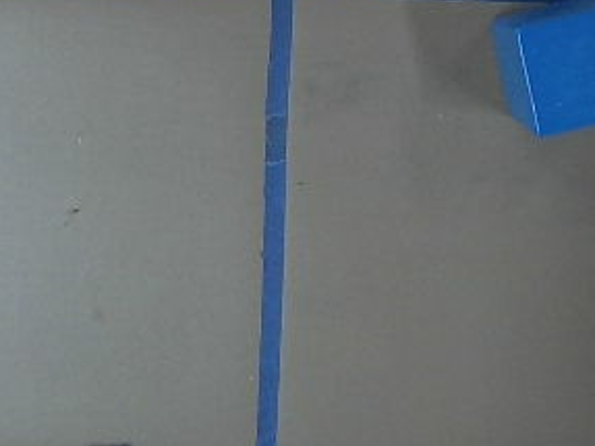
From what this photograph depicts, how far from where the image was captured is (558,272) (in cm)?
47.8

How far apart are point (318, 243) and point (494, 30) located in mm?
132

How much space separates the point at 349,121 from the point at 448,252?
8.2 centimetres

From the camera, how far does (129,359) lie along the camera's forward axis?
0.485 m

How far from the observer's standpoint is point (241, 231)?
468mm

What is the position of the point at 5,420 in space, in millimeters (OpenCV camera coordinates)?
(-142, 95, 492)

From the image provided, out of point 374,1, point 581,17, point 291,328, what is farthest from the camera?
point 291,328

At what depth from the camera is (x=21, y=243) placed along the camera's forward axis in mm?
467

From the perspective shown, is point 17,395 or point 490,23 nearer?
point 490,23

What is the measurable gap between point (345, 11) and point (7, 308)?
8.43 inches

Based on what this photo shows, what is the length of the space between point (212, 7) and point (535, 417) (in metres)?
0.263

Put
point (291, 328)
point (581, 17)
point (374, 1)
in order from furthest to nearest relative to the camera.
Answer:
point (291, 328), point (374, 1), point (581, 17)

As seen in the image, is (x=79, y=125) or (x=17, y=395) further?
(x=17, y=395)

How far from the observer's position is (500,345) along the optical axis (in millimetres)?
488

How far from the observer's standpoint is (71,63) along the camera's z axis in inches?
17.44

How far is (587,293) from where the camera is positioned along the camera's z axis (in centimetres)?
48.2

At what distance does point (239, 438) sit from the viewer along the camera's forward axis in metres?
0.499

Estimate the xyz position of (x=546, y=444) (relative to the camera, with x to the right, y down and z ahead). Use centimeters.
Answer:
(12.8, 11.3, 50.5)

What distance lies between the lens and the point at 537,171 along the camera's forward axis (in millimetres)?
463

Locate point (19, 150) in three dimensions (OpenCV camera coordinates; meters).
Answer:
(-0.129, -0.034, 0.454)

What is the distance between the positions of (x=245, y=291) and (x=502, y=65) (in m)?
0.164

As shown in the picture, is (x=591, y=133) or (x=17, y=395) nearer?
(x=591, y=133)

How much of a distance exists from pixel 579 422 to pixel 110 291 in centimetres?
24.5
